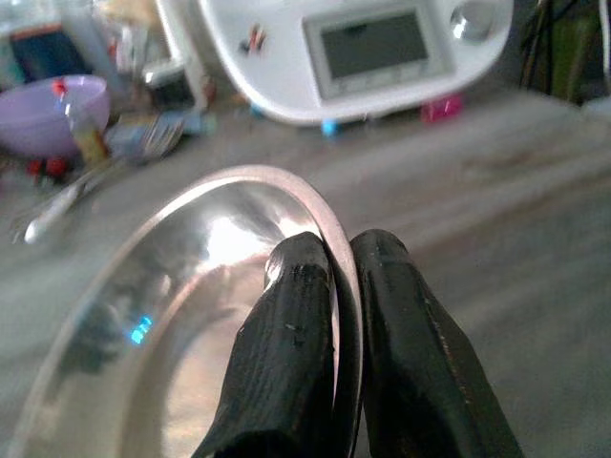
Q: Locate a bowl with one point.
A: column 182, row 287
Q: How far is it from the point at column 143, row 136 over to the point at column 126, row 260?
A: 12 inches.
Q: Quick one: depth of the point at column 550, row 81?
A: 23 inches.
